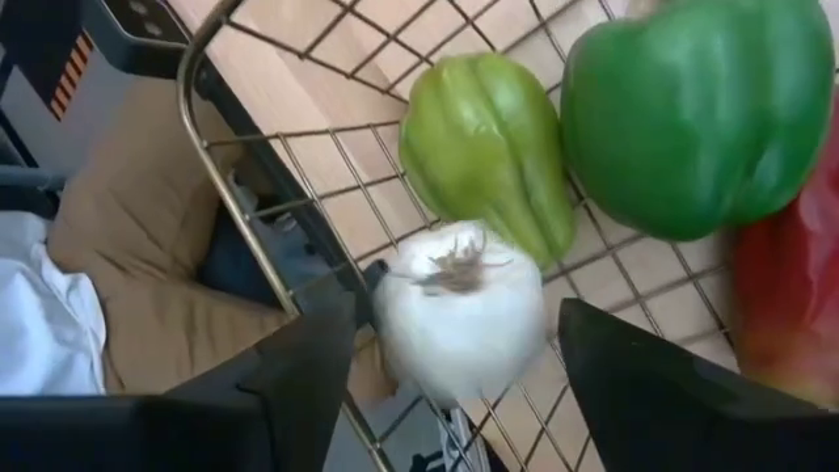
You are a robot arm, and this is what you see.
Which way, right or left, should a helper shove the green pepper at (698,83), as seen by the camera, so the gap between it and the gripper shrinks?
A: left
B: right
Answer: A
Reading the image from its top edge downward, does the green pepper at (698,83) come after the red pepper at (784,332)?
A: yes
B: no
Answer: B
